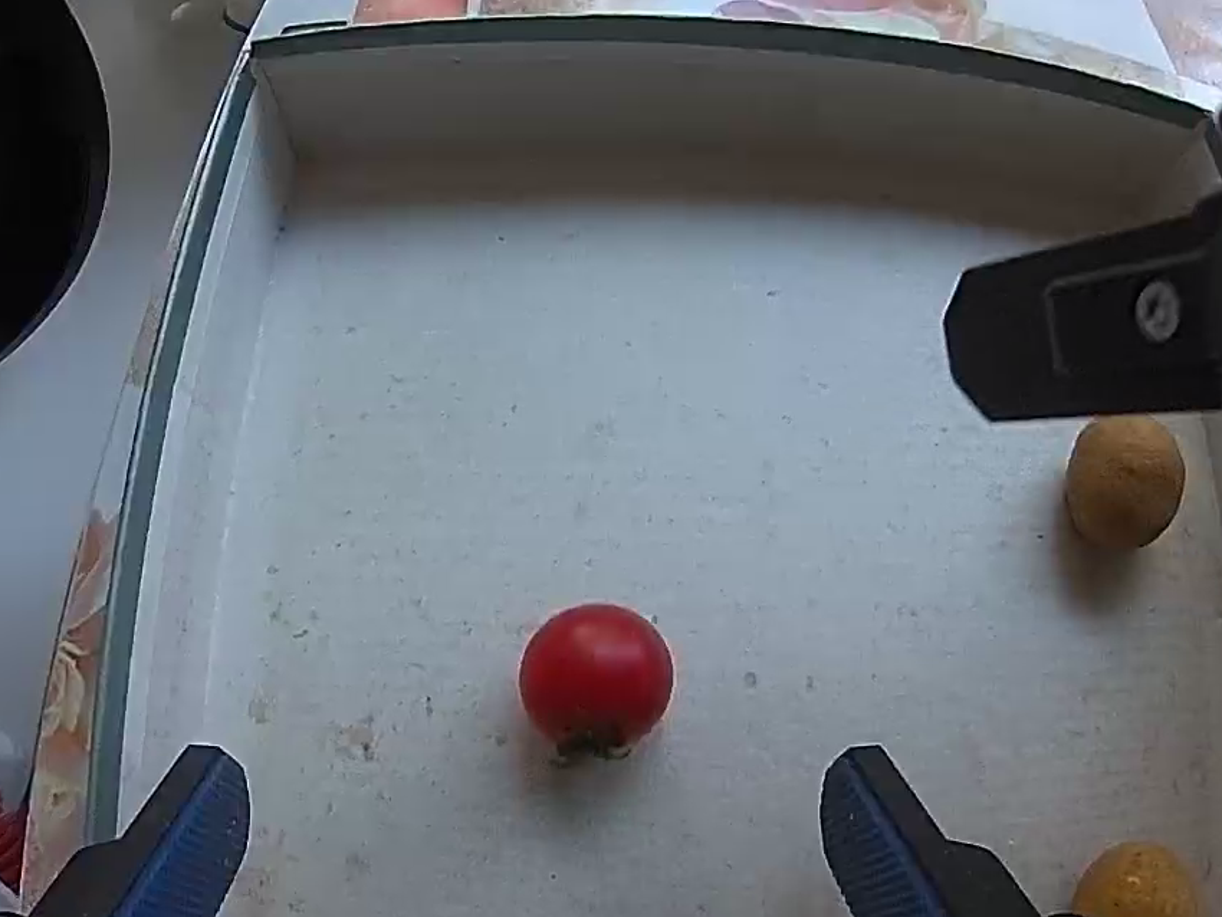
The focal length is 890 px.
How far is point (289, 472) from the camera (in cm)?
16.3
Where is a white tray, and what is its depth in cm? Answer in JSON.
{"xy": [536, 318], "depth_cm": 16.8}
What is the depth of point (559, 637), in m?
0.130
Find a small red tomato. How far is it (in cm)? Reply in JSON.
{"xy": [593, 676], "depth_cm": 12.7}
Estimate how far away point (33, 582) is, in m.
0.756
